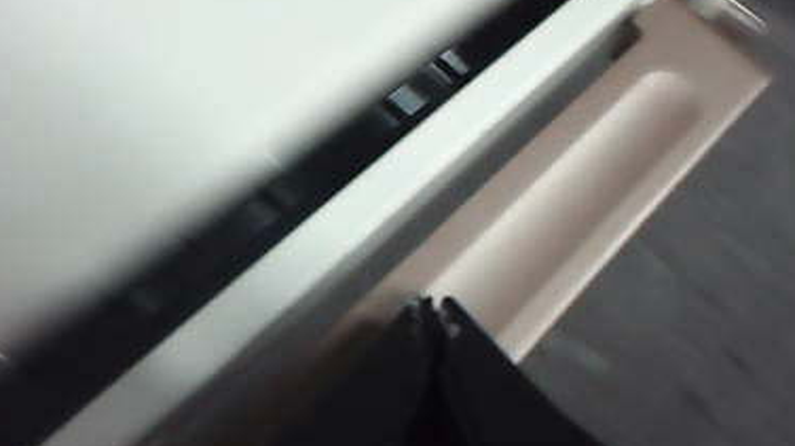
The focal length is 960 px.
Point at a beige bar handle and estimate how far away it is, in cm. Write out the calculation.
Location: (546, 223)
Edge pixels: (526, 147), (624, 240)
Span in pixels = sqrt((624 - 526)^2 + (240 - 147)^2) = 135 px
True span ≈ 2.2 cm
Distance = focal length * true span / span in pixels = 960 * 2.2 / 135 = 15.6 cm
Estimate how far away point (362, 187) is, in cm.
13.8
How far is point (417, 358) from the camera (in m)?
0.110
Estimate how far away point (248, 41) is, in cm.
14.6
